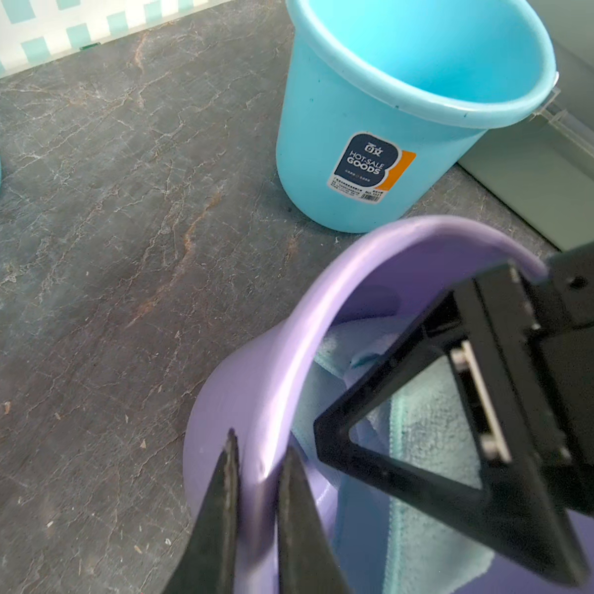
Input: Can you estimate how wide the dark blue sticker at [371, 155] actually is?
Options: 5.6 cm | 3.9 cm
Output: 3.9 cm
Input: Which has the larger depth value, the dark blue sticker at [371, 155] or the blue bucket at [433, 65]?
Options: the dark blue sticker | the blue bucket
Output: the blue bucket
